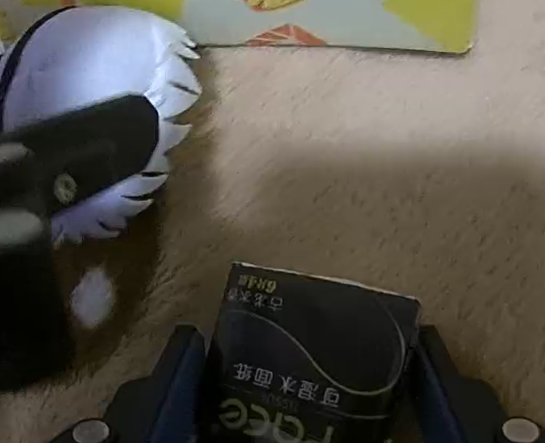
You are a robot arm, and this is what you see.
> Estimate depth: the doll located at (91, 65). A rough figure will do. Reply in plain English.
Measured from the camera, the doll located at (91, 65) is 124 mm away.
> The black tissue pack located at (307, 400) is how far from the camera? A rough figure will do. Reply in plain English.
The black tissue pack located at (307, 400) sits 101 mm from the camera.
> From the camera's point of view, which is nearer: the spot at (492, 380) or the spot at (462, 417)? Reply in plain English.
Of the spot at (462, 417) and the spot at (492, 380), the one nearer the lens is the spot at (462, 417).
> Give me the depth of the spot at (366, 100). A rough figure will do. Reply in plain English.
The spot at (366, 100) is at a depth of 151 mm.
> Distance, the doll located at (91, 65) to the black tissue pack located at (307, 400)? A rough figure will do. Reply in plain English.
distance from the doll located at (91, 65) to the black tissue pack located at (307, 400) is roughly 102 mm
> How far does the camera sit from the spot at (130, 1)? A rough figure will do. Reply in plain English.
The depth at the spot at (130, 1) is 155 mm.
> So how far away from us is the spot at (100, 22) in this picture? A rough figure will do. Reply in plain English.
Measured from the camera, the spot at (100, 22) is 132 mm away.
